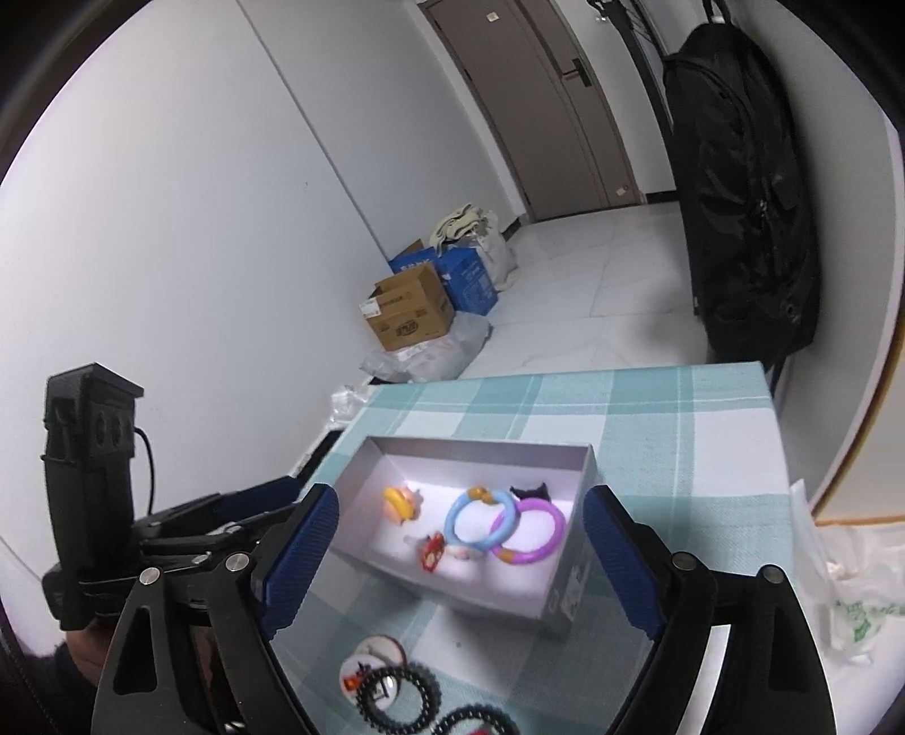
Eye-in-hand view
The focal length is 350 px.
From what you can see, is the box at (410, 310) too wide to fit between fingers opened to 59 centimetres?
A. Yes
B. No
B
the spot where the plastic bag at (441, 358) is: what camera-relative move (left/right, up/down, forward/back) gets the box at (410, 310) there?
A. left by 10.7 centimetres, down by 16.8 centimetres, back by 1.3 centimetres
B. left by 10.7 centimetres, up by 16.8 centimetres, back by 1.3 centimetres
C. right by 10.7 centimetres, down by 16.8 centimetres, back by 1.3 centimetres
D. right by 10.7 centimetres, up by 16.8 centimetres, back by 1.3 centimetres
C
